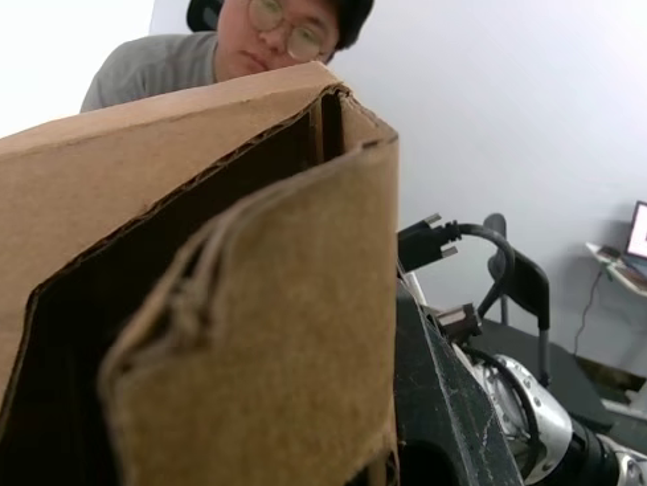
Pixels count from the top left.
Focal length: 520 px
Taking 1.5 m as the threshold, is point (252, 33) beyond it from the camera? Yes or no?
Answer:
No
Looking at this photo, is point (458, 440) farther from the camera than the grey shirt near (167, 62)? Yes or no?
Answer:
No
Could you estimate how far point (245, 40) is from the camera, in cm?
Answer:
76.2 cm
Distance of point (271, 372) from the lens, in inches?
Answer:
2.1 in
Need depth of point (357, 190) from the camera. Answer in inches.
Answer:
2.3 in
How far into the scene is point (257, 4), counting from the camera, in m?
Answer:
0.738 m
